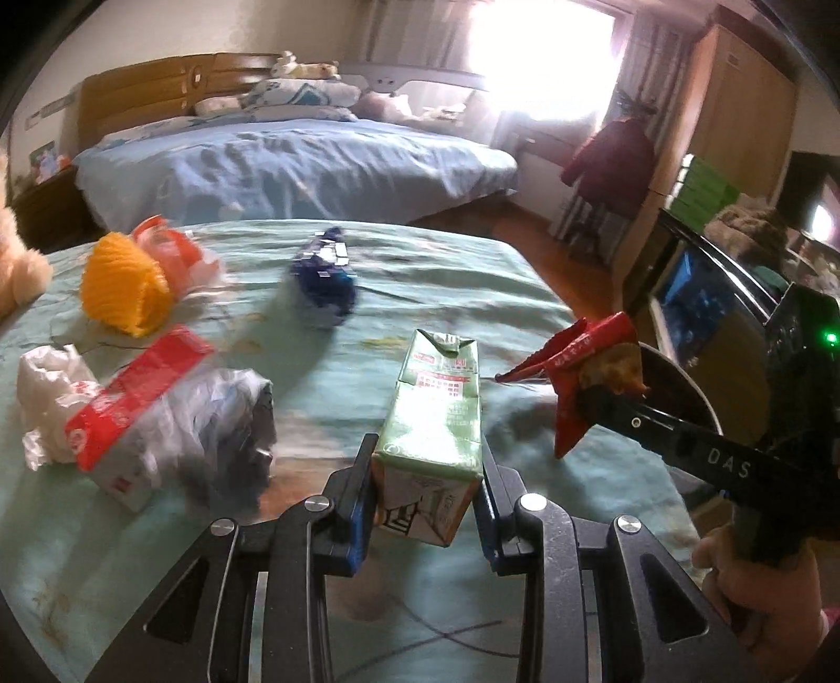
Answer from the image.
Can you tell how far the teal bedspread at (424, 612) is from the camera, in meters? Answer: about 0.12 meters
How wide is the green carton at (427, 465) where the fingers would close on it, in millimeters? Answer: about 29 millimeters
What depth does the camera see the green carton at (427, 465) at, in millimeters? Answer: about 84 millimeters
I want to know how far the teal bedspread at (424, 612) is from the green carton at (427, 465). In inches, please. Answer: about 4 inches
